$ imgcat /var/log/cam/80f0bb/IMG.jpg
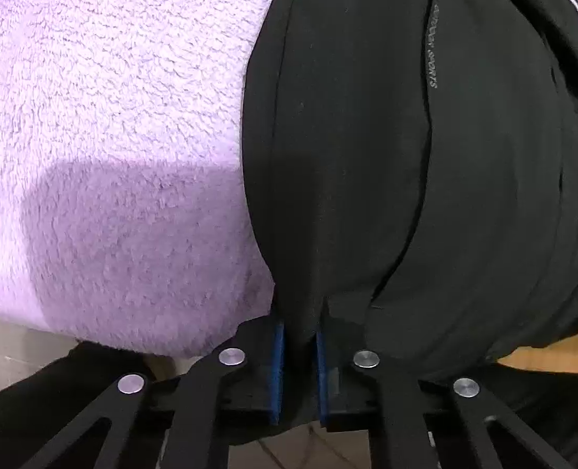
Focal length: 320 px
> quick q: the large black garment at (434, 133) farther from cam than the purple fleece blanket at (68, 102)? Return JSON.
{"result": true}
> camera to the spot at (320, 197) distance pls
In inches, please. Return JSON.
{"result_in": 4.1}
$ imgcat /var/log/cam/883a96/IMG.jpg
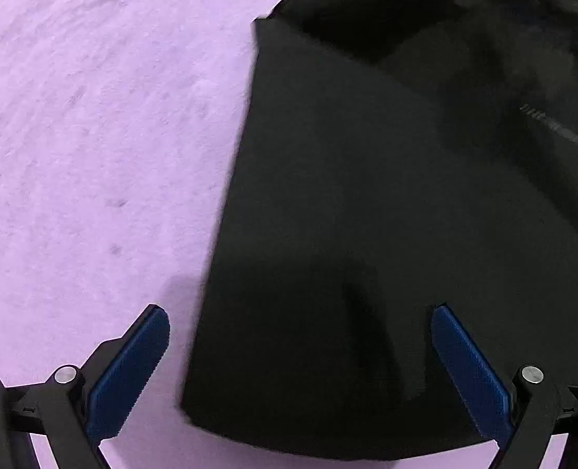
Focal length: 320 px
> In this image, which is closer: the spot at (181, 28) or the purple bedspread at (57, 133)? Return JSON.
{"result": "purple bedspread at (57, 133)"}
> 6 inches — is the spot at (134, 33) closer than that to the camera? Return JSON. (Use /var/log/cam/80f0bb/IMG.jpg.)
{"result": true}
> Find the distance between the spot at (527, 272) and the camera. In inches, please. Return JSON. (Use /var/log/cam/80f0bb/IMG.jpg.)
{"result_in": 7.4}
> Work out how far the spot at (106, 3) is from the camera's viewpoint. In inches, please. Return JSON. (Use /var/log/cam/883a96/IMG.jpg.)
{"result_in": 9.3}
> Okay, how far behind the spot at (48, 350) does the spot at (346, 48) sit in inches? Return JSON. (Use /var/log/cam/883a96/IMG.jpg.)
{"result_in": 5.1}
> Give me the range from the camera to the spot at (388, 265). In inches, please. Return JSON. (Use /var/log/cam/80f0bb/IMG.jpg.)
{"result_in": 5.4}
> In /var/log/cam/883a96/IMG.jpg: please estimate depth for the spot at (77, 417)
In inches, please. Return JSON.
{"result_in": 2.2}
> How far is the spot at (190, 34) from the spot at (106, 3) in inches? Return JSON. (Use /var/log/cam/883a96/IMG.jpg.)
{"result_in": 5.0}
